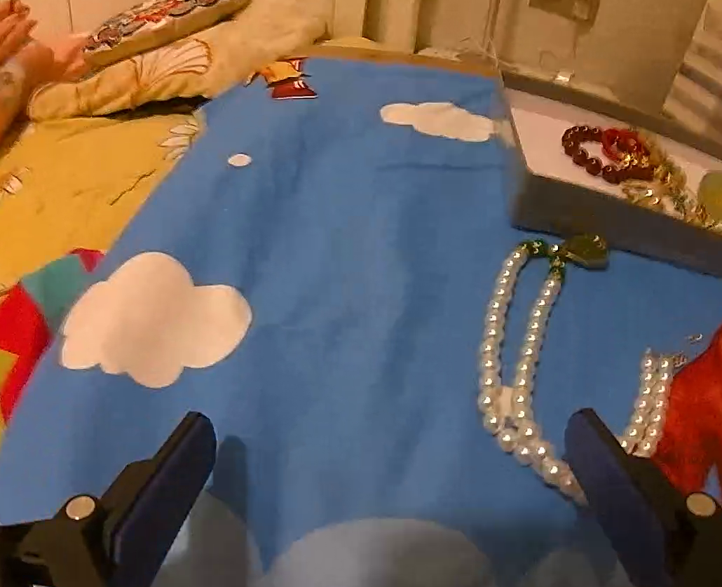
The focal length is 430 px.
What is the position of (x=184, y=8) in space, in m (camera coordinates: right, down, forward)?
(-0.347, -0.540, 0.645)

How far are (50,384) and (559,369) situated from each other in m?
0.195

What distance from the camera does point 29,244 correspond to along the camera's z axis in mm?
414

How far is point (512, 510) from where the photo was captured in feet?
0.378

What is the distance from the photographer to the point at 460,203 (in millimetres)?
219

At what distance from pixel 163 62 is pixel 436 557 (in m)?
0.822

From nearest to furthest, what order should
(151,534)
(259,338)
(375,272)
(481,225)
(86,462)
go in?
(151,534)
(86,462)
(259,338)
(375,272)
(481,225)

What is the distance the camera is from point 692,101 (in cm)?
63.1

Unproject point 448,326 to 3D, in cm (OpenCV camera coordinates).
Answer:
(3.4, 1.3, 16.4)

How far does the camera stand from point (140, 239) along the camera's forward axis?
0.181m

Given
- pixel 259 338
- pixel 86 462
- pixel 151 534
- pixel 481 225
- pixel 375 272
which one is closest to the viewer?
pixel 151 534

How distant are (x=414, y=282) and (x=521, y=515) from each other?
10.0cm

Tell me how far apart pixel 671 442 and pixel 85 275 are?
1.389 ft

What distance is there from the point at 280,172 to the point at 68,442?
0.167 m

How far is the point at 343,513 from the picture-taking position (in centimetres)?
11.4

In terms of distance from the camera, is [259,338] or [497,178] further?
[497,178]

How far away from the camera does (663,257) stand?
0.199 meters

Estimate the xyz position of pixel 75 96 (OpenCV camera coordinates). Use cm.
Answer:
(-57.3, -38.6, 65.3)

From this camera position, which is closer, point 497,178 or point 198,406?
point 198,406

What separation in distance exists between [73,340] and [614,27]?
122.0 centimetres

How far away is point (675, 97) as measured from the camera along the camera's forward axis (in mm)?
675

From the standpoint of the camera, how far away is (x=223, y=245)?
0.183 m

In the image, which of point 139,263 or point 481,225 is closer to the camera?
point 139,263
